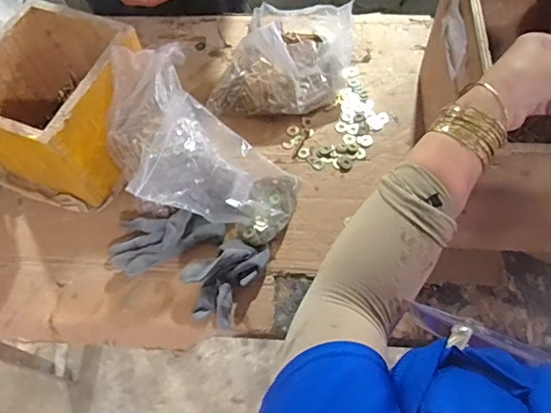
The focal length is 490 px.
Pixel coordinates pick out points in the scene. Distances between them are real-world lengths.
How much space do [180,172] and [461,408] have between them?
1.694 feet

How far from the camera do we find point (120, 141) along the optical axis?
0.686 metres

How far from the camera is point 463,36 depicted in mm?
594

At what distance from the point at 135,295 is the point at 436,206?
1.520ft

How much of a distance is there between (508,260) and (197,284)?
436 millimetres

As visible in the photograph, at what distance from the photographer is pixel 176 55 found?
73.9 cm

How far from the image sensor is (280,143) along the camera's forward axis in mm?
793

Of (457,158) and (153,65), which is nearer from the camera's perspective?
(457,158)

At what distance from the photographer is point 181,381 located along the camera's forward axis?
56.19 inches

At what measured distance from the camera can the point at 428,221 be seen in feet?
1.200

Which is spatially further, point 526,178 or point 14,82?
point 14,82

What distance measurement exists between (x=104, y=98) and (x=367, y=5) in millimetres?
1815

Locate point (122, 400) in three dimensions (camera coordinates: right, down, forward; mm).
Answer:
(-447, 565, 1417)

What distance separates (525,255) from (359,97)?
0.352 m

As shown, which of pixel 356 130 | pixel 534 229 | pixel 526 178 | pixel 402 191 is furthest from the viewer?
pixel 356 130

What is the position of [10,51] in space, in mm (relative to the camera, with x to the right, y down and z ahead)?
(-380, -222, 696)

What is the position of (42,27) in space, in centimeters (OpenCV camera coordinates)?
(-35.2, -26.9, 73.3)

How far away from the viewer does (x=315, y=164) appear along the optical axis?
764mm

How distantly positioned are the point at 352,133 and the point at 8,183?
54.8cm

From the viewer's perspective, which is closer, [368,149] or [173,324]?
[173,324]

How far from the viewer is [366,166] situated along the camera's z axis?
75.4 cm

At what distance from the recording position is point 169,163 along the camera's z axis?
686 millimetres

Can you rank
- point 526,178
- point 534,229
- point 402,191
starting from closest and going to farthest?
point 402,191 < point 526,178 < point 534,229
